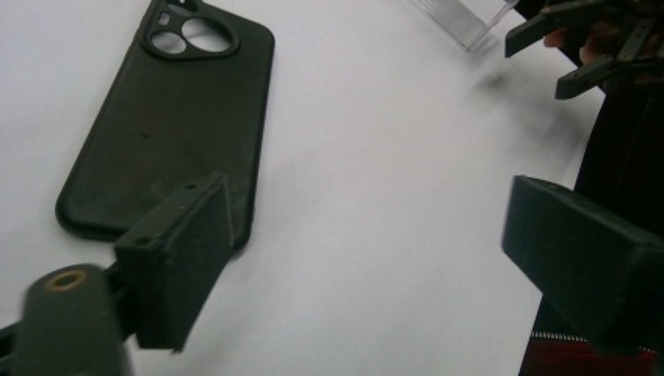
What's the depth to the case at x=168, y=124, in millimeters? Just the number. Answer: 167
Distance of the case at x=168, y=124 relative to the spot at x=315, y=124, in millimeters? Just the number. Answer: 91
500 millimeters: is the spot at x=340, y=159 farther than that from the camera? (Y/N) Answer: N.
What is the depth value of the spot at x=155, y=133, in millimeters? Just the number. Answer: 162
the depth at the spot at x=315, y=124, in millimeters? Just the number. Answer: 225
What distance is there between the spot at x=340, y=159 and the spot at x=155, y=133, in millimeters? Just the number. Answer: 107
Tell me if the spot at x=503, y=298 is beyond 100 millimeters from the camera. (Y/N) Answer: Y.
